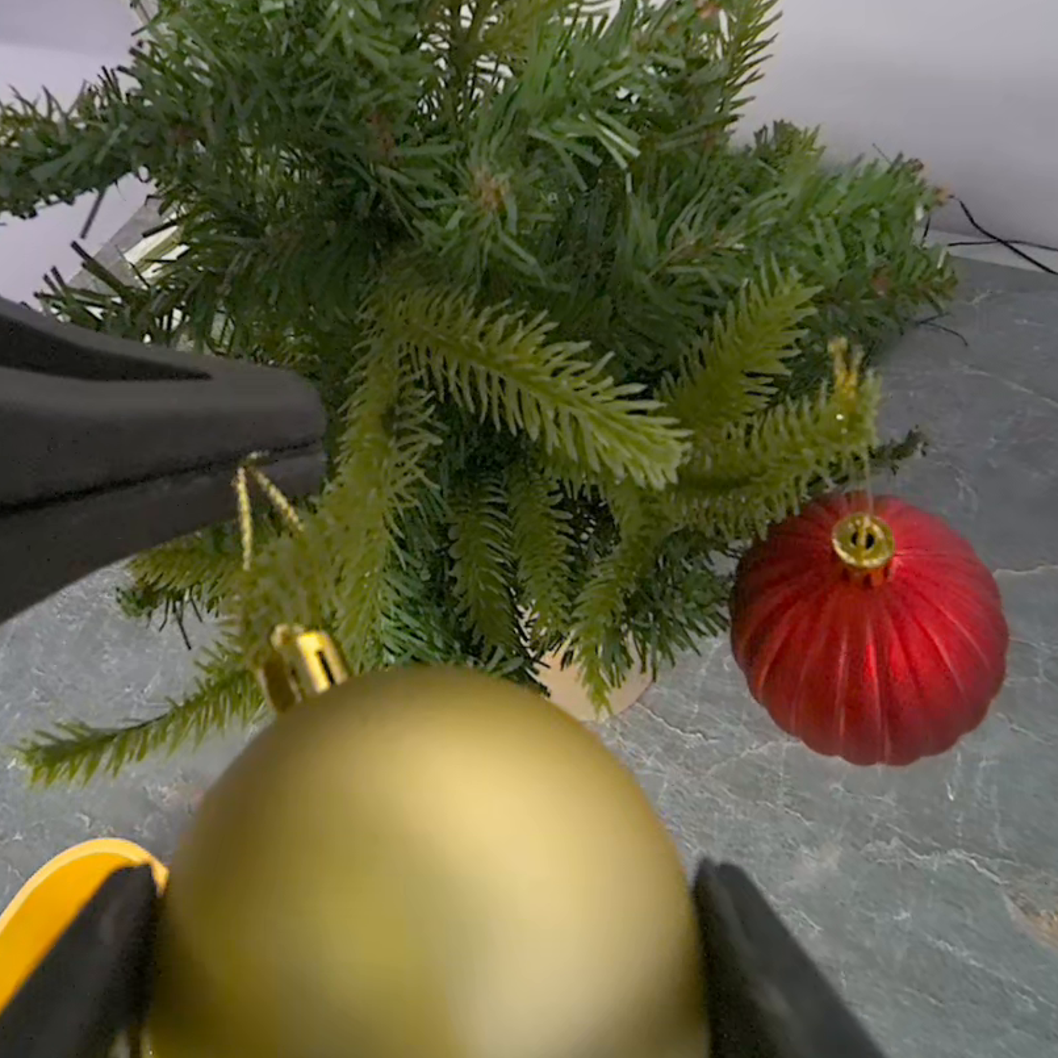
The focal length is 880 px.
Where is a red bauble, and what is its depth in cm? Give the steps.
Position in the image: (868, 624)
Edge pixels: (769, 714), (971, 546)
Apparent size = sqrt((971 - 769)^2 + (714 - 546)^2) = 263 px
Real size ≈ 5.3 cm
Depth = focal length * real size / apparent size = 880 * 5.3 / 263 = 17.7 cm
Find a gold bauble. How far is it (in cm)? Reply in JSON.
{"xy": [423, 970], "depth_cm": 7.1}
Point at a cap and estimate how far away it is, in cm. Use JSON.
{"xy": [302, 659], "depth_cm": 9.7}
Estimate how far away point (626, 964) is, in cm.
7.4
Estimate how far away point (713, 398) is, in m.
0.224
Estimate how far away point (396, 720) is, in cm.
8.4
